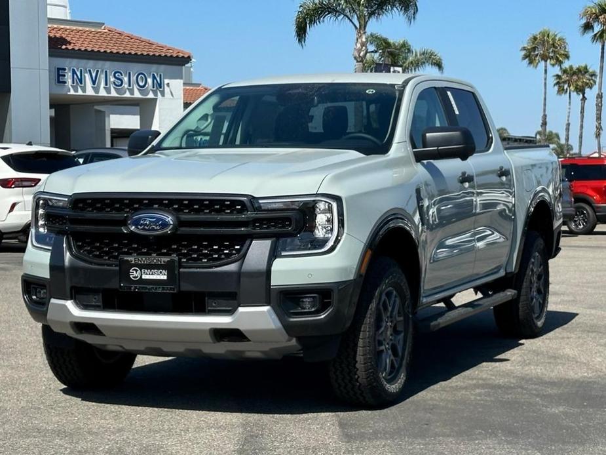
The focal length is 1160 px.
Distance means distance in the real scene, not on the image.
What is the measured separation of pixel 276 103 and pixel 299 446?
2.79 m

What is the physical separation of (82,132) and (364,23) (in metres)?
9.35

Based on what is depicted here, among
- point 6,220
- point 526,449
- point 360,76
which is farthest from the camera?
point 6,220

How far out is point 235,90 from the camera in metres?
8.12

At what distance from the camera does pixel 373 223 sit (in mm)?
6270

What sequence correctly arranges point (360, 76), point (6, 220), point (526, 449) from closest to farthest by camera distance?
point (526, 449) → point (360, 76) → point (6, 220)

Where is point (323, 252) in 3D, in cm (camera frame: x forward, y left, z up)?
(591, -10, -13)

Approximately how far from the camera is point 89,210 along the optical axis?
20.3ft

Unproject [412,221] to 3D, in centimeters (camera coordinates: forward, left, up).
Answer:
(682, -64, 3)

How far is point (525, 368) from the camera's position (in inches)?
310

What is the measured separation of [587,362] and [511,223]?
1.22 metres

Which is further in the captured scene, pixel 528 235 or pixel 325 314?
pixel 528 235

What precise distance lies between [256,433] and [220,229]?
3.46 feet

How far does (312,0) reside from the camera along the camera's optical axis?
3241 cm

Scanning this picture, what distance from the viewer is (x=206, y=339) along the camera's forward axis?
5965 millimetres

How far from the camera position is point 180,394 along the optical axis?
22.8ft

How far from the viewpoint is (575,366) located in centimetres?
794

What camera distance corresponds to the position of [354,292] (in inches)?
237

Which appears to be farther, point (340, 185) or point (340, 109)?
point (340, 109)

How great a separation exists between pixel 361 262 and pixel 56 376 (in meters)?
2.09

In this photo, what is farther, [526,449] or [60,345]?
[60,345]

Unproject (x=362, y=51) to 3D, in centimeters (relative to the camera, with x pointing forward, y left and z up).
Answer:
(3325, -170, 503)

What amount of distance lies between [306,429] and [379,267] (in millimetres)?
1003
